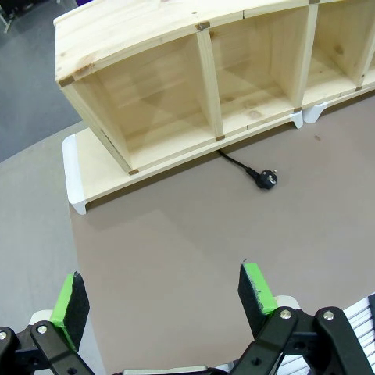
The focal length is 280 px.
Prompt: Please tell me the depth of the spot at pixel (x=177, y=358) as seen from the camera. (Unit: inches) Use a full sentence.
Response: From where the picture was taken, the spot at pixel (x=177, y=358) is about 18.4 in away.

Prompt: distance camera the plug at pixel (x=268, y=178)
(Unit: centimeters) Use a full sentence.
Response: The depth of the plug at pixel (x=268, y=178) is 56.4 cm.

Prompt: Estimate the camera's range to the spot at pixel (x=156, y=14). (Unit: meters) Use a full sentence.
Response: Along the camera's viewing axis, the spot at pixel (x=156, y=14) is 0.356 m out.

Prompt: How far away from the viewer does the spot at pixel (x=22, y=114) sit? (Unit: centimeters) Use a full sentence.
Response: In this image, the depth of the spot at pixel (x=22, y=114) is roughly 203.4 cm.

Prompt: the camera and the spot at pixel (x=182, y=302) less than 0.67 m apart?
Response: yep

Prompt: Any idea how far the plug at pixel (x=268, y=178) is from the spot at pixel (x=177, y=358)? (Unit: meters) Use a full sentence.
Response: From the plug at pixel (x=268, y=178) to the spot at pixel (x=177, y=358) it is 0.400 m.

